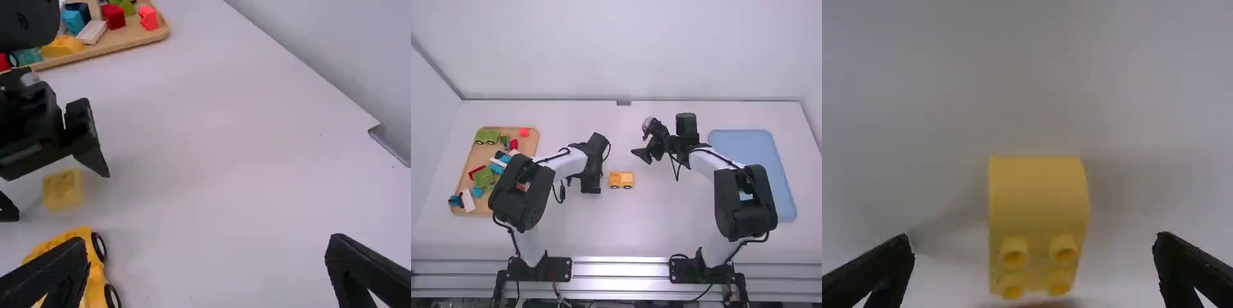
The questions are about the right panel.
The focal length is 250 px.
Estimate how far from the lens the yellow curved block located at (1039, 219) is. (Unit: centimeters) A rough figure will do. 8 cm.
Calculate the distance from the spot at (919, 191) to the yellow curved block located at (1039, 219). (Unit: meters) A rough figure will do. 0.05 m.
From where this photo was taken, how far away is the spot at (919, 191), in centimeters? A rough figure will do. 9 cm.
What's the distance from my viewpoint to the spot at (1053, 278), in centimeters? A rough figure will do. 9 cm.
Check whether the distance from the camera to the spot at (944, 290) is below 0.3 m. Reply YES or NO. YES.
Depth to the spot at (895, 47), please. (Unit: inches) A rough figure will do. 3 in.
